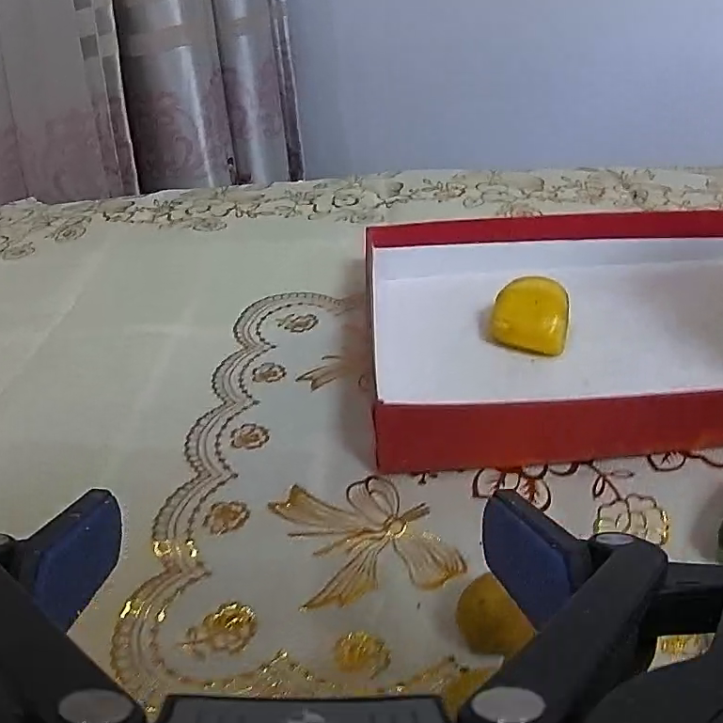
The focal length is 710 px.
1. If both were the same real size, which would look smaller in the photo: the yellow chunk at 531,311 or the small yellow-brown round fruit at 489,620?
the yellow chunk
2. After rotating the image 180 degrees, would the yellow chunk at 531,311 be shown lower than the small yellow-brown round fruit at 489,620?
yes
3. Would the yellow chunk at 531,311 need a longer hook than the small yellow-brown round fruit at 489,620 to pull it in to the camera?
yes
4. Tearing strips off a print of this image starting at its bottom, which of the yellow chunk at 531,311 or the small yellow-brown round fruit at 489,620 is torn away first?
the small yellow-brown round fruit
